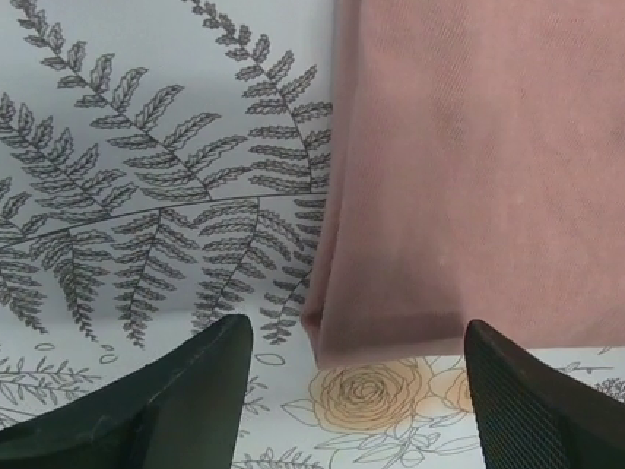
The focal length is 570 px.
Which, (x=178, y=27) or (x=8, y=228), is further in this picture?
(x=8, y=228)

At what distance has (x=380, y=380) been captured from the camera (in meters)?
0.183

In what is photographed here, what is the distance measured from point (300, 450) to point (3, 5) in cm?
15.4

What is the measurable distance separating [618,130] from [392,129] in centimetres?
5.7

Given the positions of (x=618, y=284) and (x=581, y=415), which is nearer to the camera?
(x=581, y=415)

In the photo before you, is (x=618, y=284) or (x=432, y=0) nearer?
(x=432, y=0)

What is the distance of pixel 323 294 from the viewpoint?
14.7cm

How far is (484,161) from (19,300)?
0.405 ft

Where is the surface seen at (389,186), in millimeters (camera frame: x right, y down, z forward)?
(17, -11, 129)

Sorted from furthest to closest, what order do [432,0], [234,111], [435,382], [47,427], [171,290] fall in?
[435,382], [171,290], [234,111], [432,0], [47,427]

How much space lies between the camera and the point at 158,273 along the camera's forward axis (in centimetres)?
15.4

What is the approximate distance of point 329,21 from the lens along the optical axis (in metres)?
0.125

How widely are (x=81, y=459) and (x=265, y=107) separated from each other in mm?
88

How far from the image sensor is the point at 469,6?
11.3 centimetres

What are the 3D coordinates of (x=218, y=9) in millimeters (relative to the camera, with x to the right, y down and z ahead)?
(-19, -46, 122)

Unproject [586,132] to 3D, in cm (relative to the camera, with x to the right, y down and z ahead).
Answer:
(6.5, -2.4, 13.1)

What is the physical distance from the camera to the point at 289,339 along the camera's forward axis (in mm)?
170

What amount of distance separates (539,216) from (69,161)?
11.3 centimetres

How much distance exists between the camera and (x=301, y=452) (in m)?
0.197

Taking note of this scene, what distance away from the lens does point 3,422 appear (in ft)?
0.580

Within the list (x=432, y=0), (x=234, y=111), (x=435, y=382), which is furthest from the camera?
(x=435, y=382)

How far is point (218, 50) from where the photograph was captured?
126 millimetres
